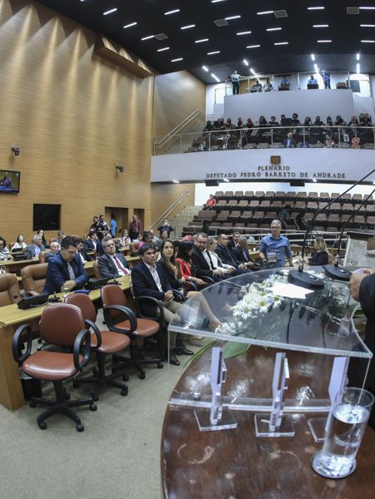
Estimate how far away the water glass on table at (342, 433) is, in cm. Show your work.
Edge pixels: (364, 389), (328, 478)
Physical span ≈ 24.6 cm
Span in pixels = √((364 - 328)² + (478 - 389)²) = 96 px
Focal length ≈ 370 px
Depth = focal length × physical span / span in pixels = 370 × 24.6 / 96 = 94.8 cm
